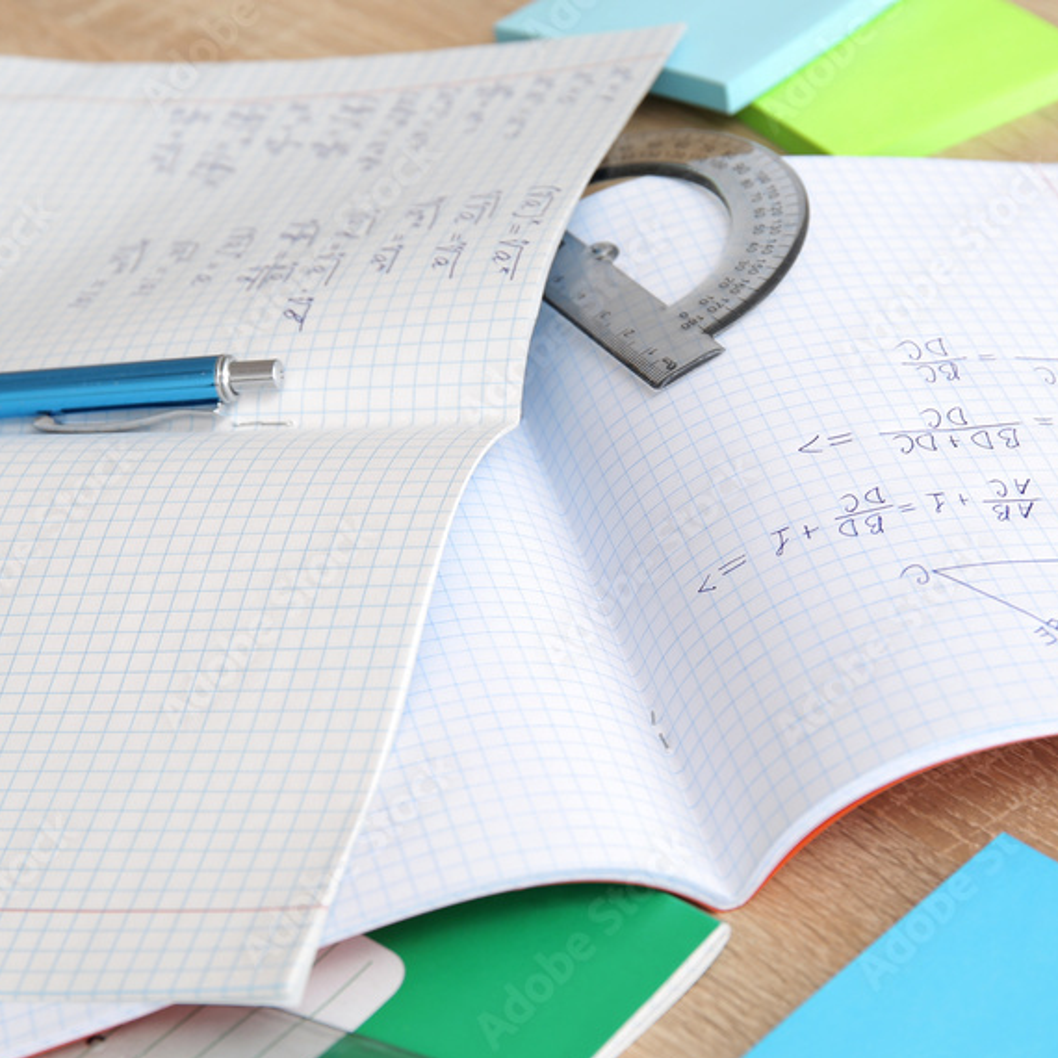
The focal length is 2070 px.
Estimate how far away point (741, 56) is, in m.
0.54
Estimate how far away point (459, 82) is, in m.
0.53
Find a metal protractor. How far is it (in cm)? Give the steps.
Pixel: (719, 290)
Endpoints: (602, 346), (774, 153)
Apparent size = √((774 - 602)² + (346 - 153)²) = 259 px
Actual size ≈ 5.8 cm
Distance = focal length × actual size / apparent size = 2070 × 5.8 / 259 = 46.4 cm
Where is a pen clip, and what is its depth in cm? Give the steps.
Pixel: (119, 422)
Endpoints: (34, 427), (225, 409)
Apparent size = √((225 - 34)² + (427 - 409)²) = 192 px
Actual size ≈ 4.2 cm
Distance = focal length × actual size / apparent size = 2070 × 4.2 / 192 = 45.3 cm
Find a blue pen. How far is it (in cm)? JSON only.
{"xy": [12, 396], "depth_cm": 45.6}
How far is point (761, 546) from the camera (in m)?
0.41
